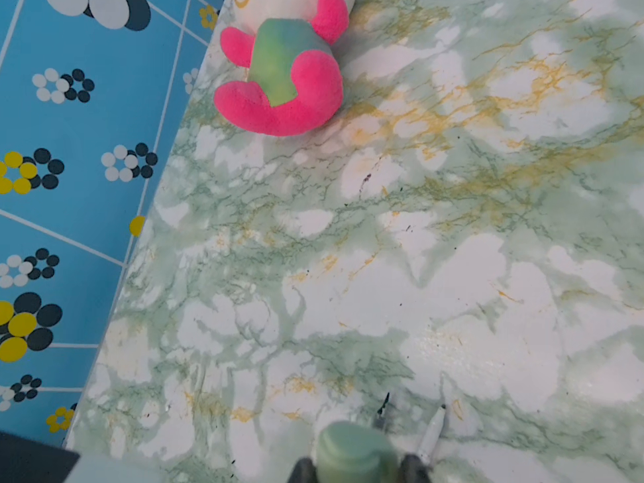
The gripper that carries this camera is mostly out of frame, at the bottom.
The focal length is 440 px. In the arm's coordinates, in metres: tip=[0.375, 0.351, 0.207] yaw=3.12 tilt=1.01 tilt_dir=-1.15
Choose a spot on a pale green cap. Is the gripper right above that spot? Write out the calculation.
Pale green cap: pixel (351, 452)
Where the gripper would land: (348, 480)
Gap right in the picture: about 0.008 m
Gap up in the picture: about 0.005 m
Picture right, in the arm's axes = (cos(yaw), sin(yaw)) = (cos(3.12), sin(3.12)) = (-1.000, 0.022)
Picture up, in the arm's axes = (-sin(yaw), cos(yaw)) = (-0.022, -1.000)
Move = gap right * picture right + gap up * picture up = 0.008 * (-1.000, 0.022) + 0.005 * (-0.022, -1.000) = (-0.008, -0.005) m
New position = tip + move = (0.375, 0.351) + (-0.008, -0.005) = (0.367, 0.346) m
Distance to move = sqrt((-0.008)^2 + (-0.005)^2) = 0.009 m
Lined up (within 0.02 m)? 0.009 < 0.02, so yes
